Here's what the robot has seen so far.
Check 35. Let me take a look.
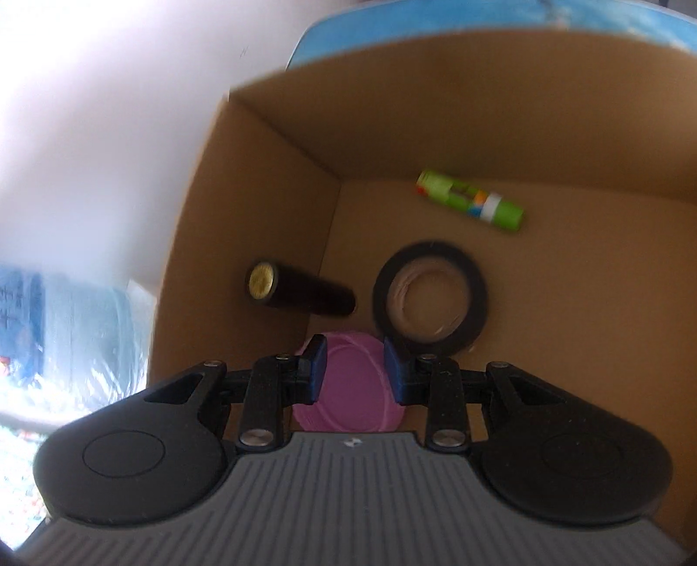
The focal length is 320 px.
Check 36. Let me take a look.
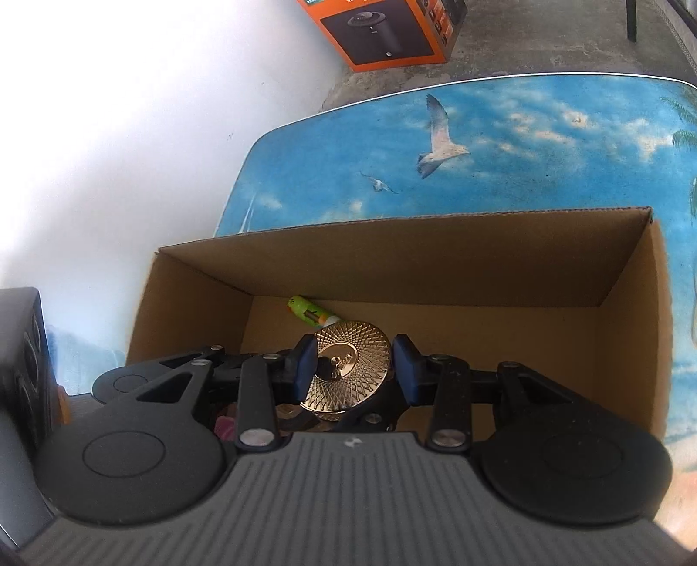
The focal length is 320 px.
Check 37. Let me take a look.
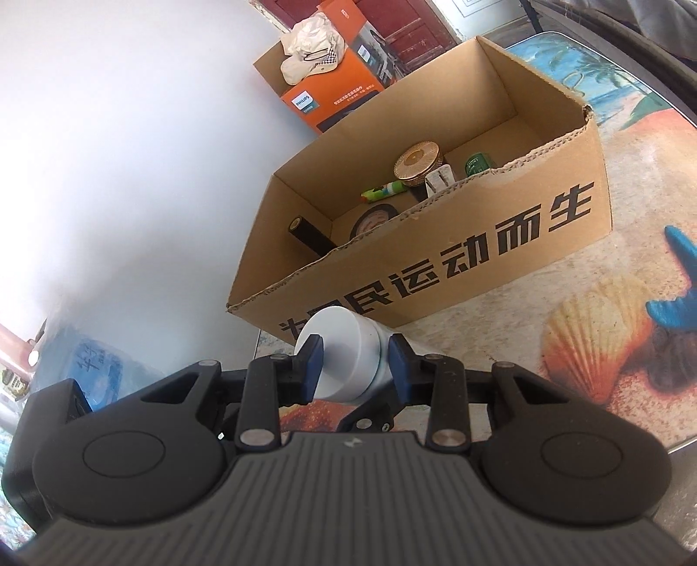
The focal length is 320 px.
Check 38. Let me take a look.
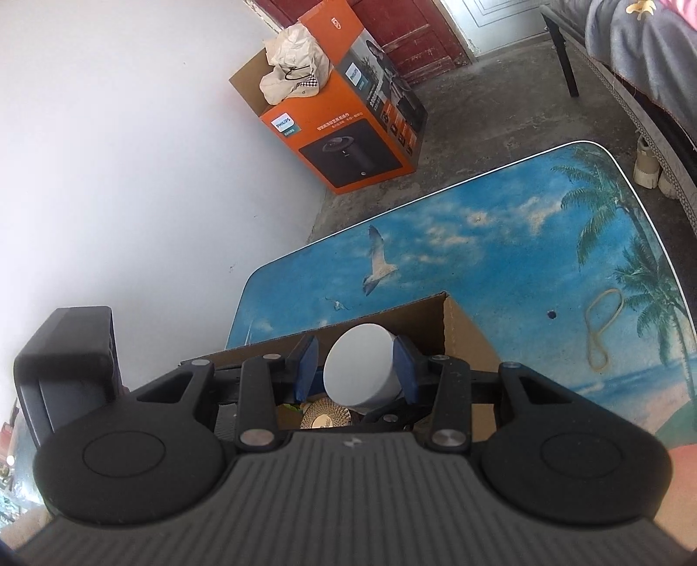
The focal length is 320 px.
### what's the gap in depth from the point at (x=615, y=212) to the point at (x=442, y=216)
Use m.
0.140

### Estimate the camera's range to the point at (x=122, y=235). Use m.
0.809

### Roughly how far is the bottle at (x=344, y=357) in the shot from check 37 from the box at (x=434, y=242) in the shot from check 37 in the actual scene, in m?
0.098

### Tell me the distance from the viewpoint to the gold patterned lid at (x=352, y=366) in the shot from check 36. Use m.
0.140

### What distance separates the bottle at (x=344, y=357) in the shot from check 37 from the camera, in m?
0.144

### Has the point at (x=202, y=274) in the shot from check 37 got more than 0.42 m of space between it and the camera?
yes

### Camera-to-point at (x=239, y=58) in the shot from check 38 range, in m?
1.283

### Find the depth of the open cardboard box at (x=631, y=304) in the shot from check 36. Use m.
0.091

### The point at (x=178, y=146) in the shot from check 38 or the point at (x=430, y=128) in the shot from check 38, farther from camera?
point at (x=430, y=128) in the shot from check 38

